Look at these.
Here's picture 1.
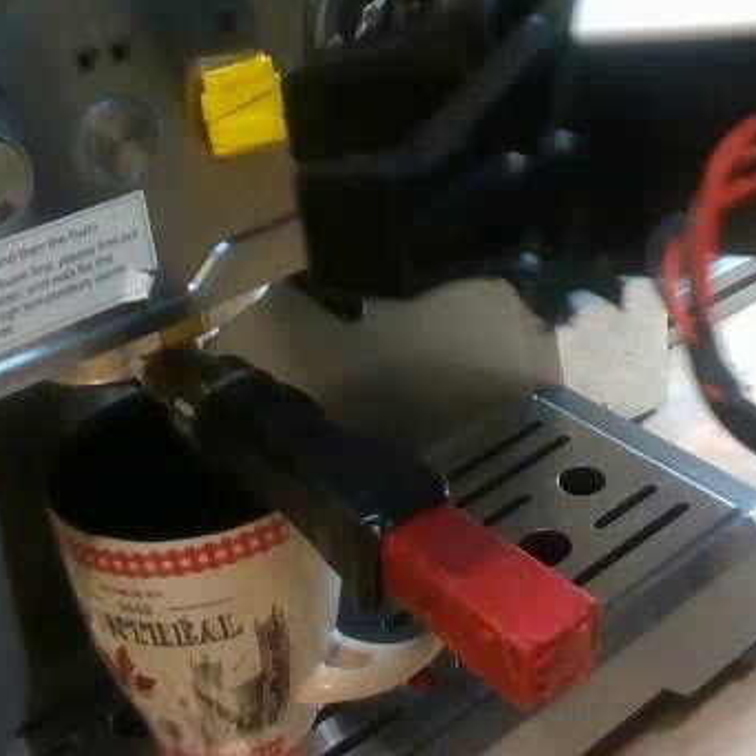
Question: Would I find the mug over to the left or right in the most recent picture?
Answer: Left

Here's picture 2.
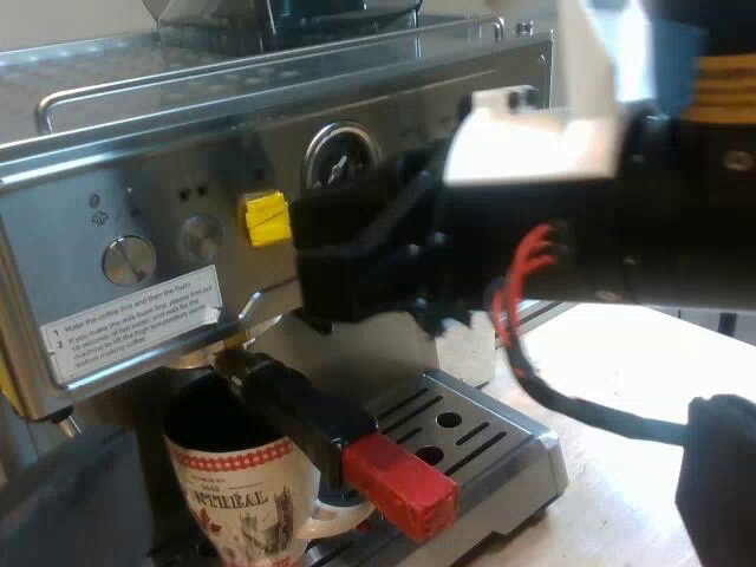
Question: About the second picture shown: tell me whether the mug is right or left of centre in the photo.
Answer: Left

